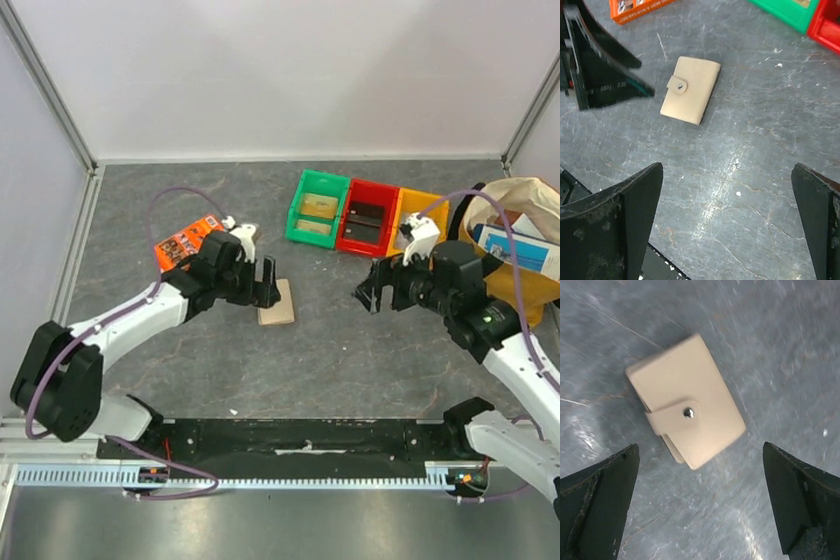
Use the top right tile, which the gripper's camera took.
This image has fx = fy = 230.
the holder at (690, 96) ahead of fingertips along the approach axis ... 8.2in
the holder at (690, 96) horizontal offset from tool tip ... Left 2.2in
